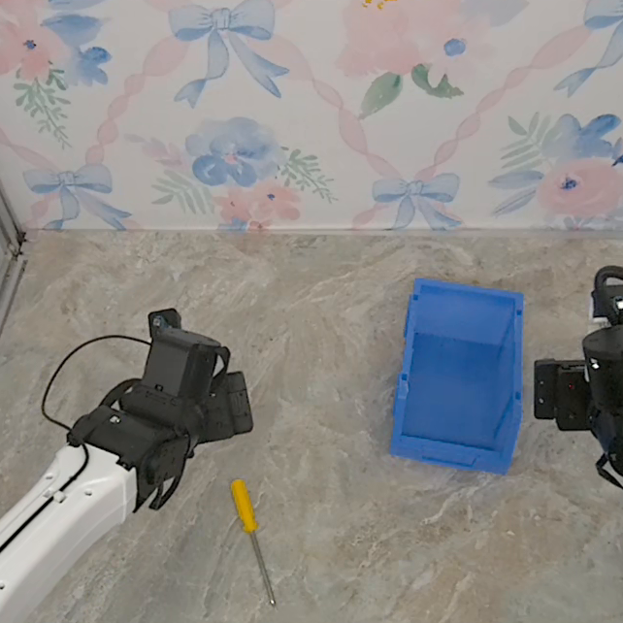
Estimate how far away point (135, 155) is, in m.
1.136
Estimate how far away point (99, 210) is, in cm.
122.2
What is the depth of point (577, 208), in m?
1.226
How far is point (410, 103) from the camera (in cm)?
106.6
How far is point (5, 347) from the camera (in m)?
1.090
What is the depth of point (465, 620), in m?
0.841
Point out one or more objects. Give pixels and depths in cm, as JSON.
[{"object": "blue plastic bin", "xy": [463, 359], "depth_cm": 106.4}]
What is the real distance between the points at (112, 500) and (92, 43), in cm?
69.5
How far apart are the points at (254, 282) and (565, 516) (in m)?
0.573
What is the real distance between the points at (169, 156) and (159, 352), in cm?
57.5
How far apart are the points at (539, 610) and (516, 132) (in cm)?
67.7
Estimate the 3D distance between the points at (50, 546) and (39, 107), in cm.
77.6
